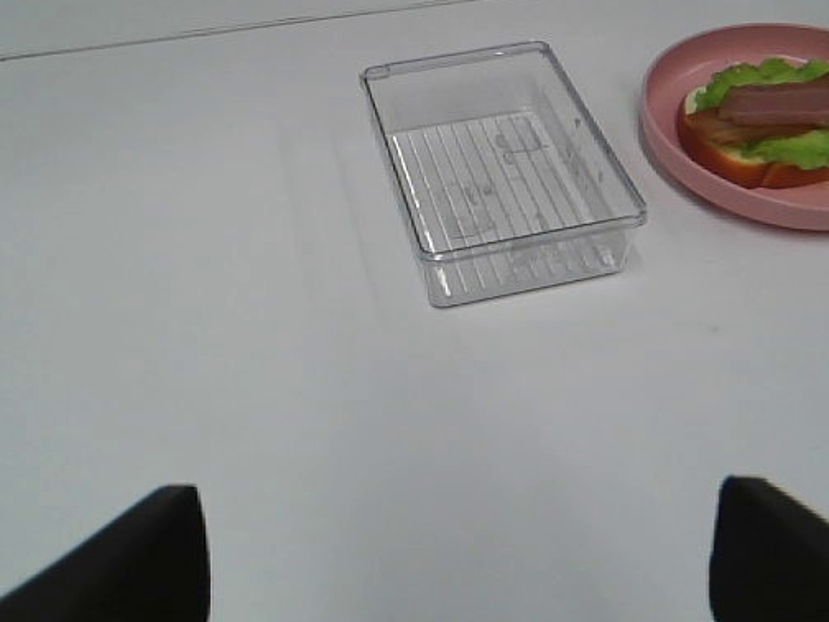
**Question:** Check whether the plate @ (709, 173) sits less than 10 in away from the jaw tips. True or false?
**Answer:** false

